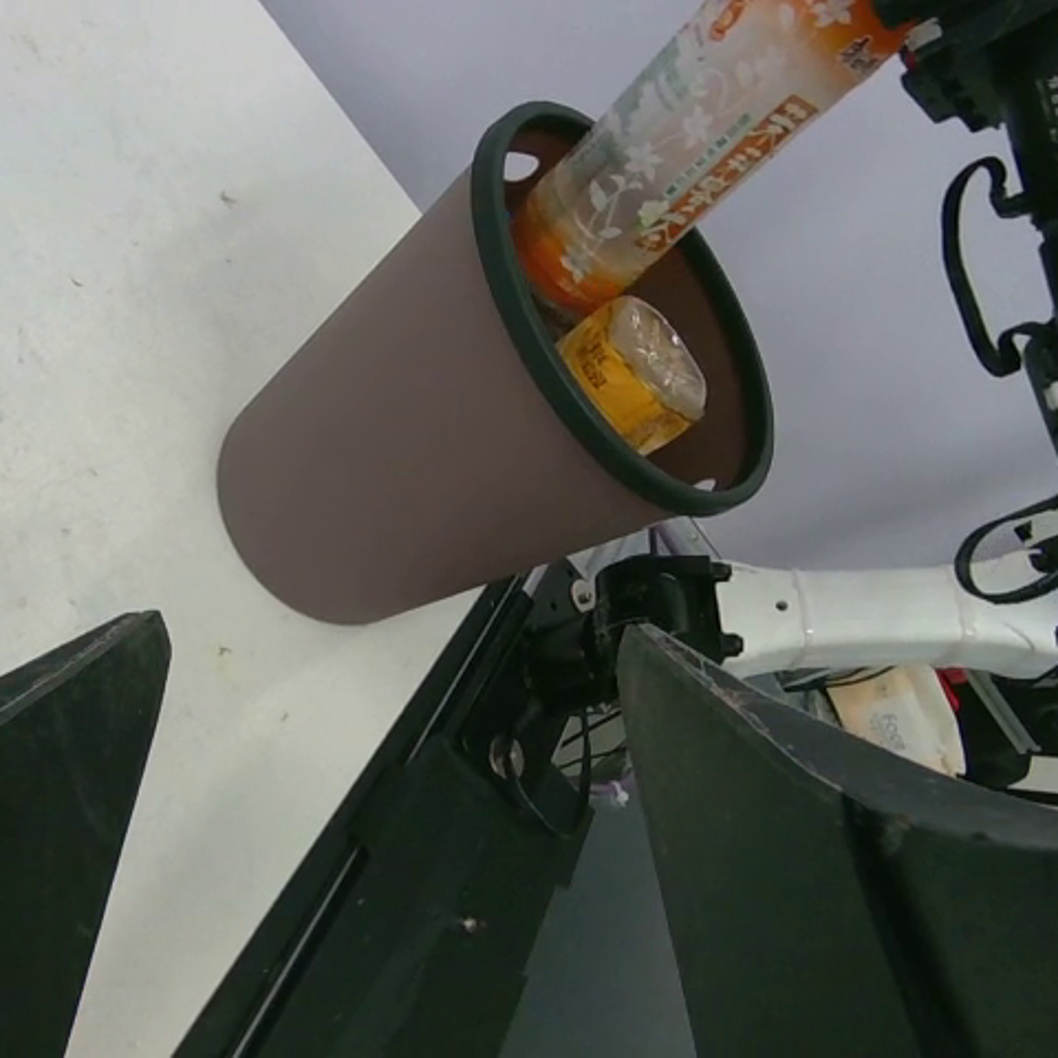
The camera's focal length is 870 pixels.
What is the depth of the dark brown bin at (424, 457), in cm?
39.9
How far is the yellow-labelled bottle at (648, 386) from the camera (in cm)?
37.6
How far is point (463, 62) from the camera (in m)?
0.685
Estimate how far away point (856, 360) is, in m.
0.697
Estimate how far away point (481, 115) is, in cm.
70.4
